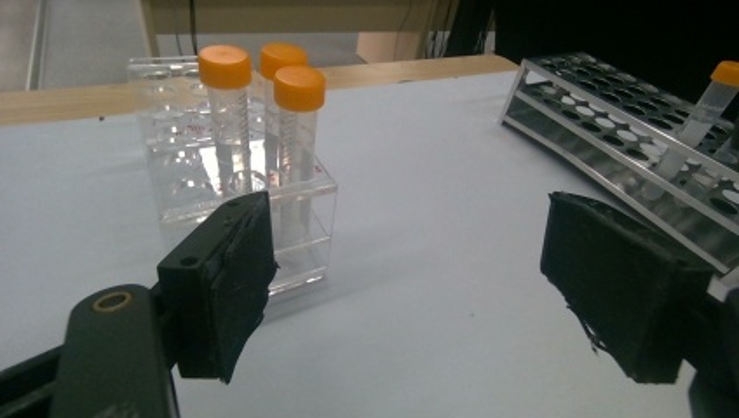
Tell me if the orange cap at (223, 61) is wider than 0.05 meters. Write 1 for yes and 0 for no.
0
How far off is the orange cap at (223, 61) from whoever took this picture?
0.15 meters
